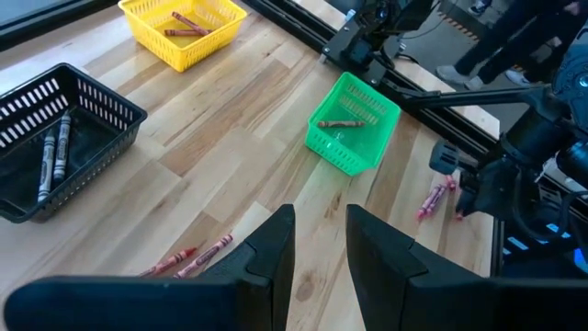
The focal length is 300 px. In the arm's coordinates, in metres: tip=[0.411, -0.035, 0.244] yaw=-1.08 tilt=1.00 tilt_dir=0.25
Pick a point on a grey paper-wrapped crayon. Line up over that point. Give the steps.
Grey paper-wrapped crayon: at (66, 119)
Going straight down, the gripper lands at: (222, 319)
Gap right in the image ≈ -0.211 m
Gap up in the image ≈ 0.195 m
Image right, in the arm's axes = (cos(yaw), sin(yaw)) = (cos(-1.08), sin(-1.08)) = (0.471, -0.882)
Image up, in the arm's axes = (-sin(yaw), cos(yaw)) = (0.882, 0.471)
Move = gap right × image right + gap up × image up = -0.211 × (0.471, -0.882) + 0.195 × (0.882, 0.471) = (0.073, 0.278) m
New position = tip + move = (0.411, -0.035) + (0.073, 0.278) = (0.484, 0.243) m
Length of the move = √(0.073² + 0.278²) = 0.287 m
Lined up to begin with (within 0.02 m)? 0.287 ≥ 0.02, so no
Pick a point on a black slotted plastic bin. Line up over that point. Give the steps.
Black slotted plastic bin: at (62, 91)
Going straight down, the gripper lands at: (222, 319)
Gap right in the image ≈ -0.219 m
Gap up in the image ≈ 0.217 m
Image right, in the arm's axes = (cos(yaw), sin(yaw)) = (cos(-1.08), sin(-1.08)) = (0.471, -0.882)
Image up, in the arm's axes = (-sin(yaw), cos(yaw)) = (0.882, 0.471)
Move = gap right × image right + gap up × image up = -0.219 × (0.471, -0.882) + 0.217 × (0.882, 0.471) = (0.088, 0.295) m
New position = tip + move = (0.411, -0.035) + (0.088, 0.295) = (0.499, 0.260) m
Length of the move = √(0.088² + 0.295²) = 0.308 m
Lined up to begin with (within 0.02 m)? 0.308 ≥ 0.02, so no
